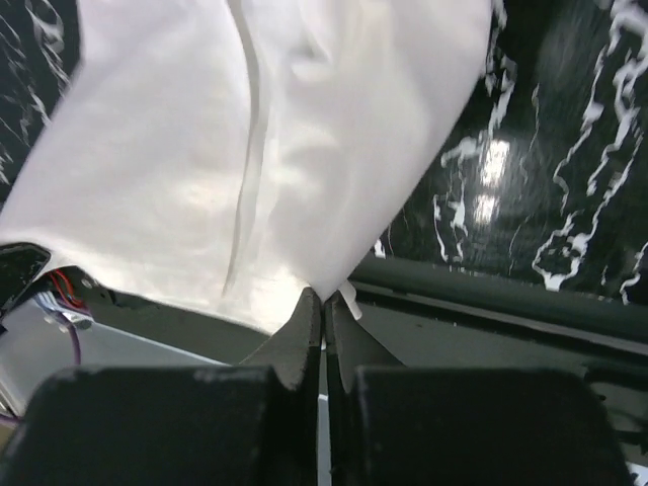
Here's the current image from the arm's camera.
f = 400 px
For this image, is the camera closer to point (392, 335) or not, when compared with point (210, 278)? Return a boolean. false
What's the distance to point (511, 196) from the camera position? 8.4 inches
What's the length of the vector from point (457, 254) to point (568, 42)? 4.8 inches
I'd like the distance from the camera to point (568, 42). 6.7 inches
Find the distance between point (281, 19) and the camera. 7.8 inches
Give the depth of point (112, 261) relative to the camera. 8.8 inches
